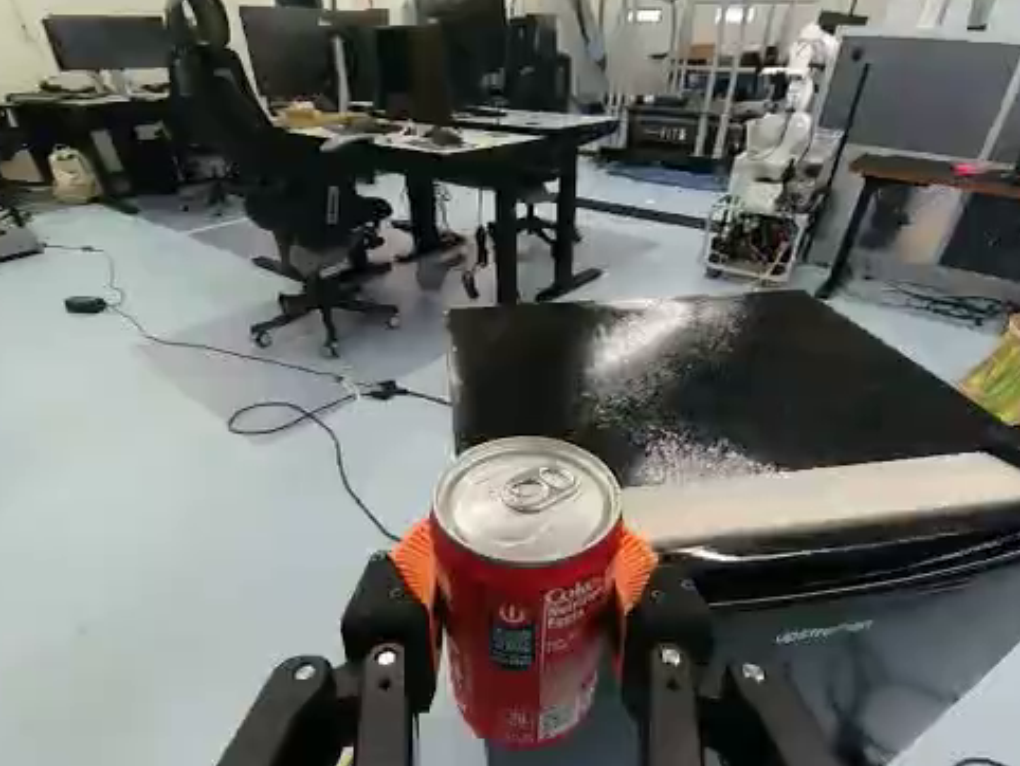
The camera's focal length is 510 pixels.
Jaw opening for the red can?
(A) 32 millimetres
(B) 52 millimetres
B
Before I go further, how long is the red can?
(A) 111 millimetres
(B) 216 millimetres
A
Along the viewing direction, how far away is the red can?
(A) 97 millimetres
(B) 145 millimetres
B
